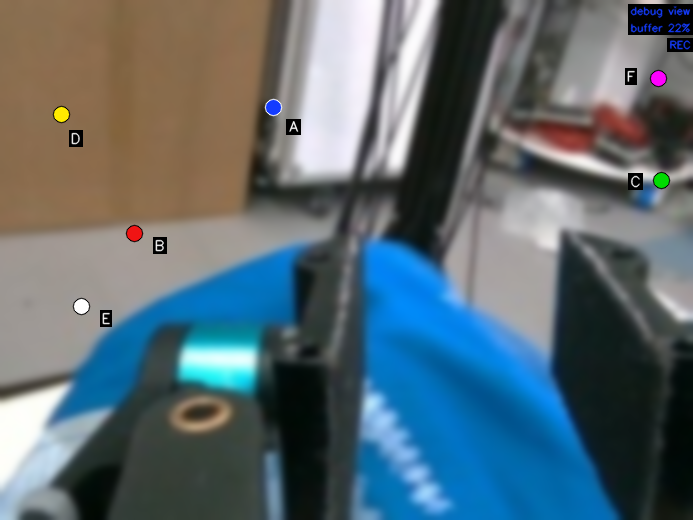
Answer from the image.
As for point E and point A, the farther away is point A.
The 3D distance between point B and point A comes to 0.5 m.
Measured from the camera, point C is 2.7 m away.
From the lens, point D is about 1.7 m away.
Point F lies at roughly 3.3 m from the camera.
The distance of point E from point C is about 2.1 m.
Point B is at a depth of 1.9 m.
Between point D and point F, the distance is 2.7 m.
